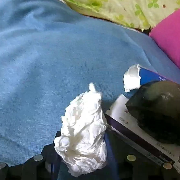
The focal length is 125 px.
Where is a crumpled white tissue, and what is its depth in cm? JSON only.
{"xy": [84, 138], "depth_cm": 9.7}
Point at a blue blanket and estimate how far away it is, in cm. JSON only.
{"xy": [12, 85], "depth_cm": 14.7}
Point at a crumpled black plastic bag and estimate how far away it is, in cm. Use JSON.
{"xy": [162, 111], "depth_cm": 9.5}
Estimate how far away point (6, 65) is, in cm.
16.3
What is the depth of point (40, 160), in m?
0.074
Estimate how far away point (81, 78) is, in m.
0.180
